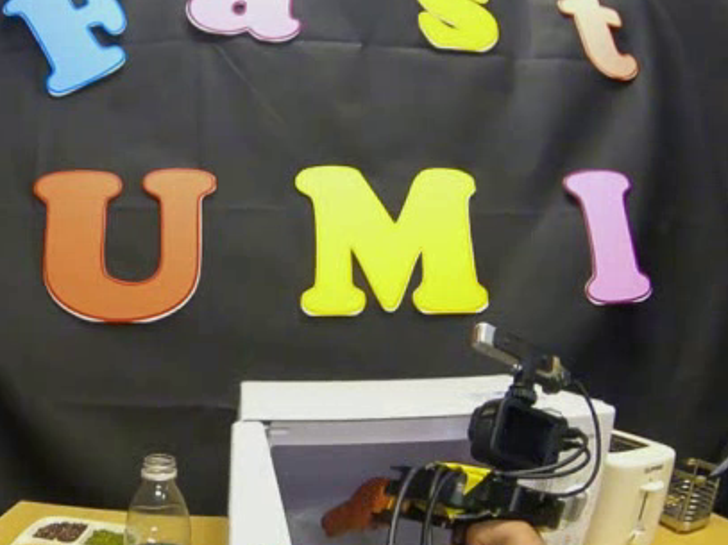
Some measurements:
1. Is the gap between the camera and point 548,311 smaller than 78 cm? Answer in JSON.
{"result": false}
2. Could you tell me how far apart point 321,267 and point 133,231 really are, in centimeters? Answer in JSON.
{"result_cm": 33.9}
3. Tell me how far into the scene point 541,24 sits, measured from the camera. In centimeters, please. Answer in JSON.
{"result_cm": 121.8}
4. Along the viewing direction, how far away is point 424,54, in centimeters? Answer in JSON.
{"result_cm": 113.9}
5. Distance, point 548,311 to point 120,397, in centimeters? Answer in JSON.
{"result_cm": 80.8}
